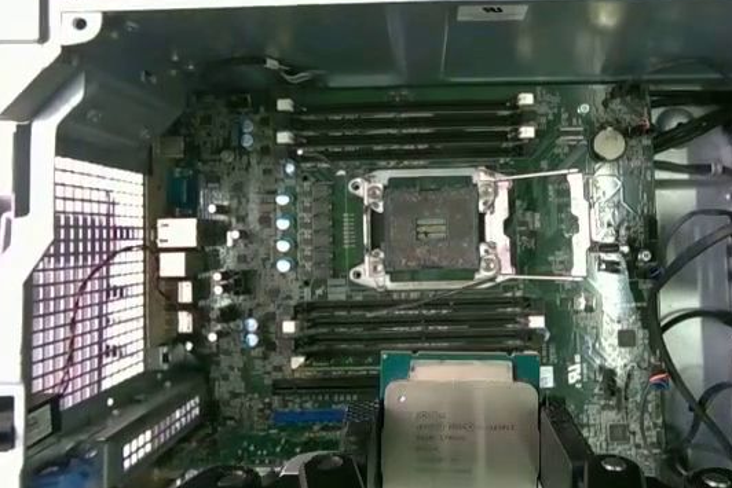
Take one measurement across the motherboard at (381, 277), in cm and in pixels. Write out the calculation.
Physical span ≈ 28.3 cm
Edges: (195, 277), (645, 279)
Span in pixels = √((645 - 195)² + (279 - 277)²) = 450 px
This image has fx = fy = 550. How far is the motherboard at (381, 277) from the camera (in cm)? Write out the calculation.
Depth = focal length · physical span / span in pixels = 550 · 28.3 / 450 = 34.6 cm
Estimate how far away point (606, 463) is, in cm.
11.3
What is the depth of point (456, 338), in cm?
33.7
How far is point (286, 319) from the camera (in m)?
0.341
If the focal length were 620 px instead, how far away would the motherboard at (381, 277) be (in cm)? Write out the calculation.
Depth = focal length · physical span / span in pixels = 620 · 28.3 / 450 = 39.0 cm
